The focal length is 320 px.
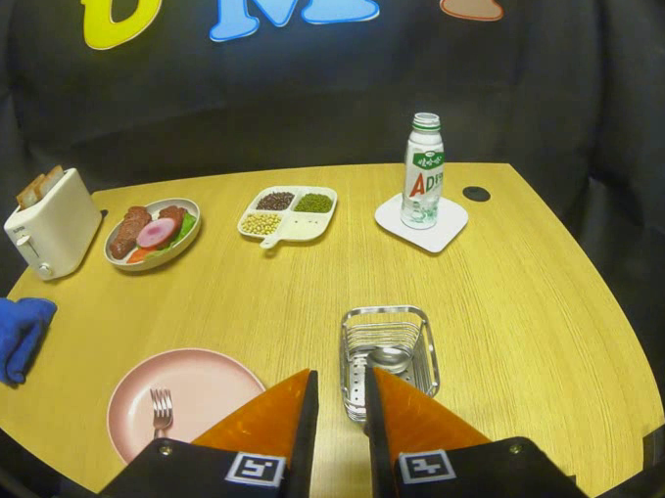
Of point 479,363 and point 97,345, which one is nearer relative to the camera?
point 479,363

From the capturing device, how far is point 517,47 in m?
0.46

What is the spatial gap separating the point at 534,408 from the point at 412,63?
68.7 cm

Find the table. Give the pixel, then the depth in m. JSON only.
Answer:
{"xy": [513, 322], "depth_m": 0.340}

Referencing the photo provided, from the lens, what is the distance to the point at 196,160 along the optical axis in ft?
2.36

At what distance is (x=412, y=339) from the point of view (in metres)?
0.31

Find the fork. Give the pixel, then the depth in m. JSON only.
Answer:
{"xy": [162, 411], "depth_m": 0.279}

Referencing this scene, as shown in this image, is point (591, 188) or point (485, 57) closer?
point (485, 57)

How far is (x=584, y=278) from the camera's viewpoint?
0.37 meters

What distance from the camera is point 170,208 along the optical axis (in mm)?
586

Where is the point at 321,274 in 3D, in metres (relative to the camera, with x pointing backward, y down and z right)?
(-0.452, 0.041, -0.015)

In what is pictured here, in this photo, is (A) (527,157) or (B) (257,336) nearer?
(B) (257,336)

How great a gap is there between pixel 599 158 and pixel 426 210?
1.785ft

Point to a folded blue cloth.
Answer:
(12, 337)

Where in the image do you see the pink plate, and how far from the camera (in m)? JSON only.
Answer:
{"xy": [200, 390], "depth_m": 0.303}

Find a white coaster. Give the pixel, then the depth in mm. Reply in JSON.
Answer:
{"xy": [434, 240], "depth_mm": 471}

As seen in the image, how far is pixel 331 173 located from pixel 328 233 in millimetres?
239

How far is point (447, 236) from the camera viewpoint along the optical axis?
0.47m

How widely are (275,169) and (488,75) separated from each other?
0.55 m

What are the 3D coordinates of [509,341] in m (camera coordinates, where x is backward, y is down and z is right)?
(-0.320, 0.125, 0.206)

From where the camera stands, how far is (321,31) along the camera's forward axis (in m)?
0.50

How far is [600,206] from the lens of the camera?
1.905ft

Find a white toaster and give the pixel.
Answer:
(53,224)
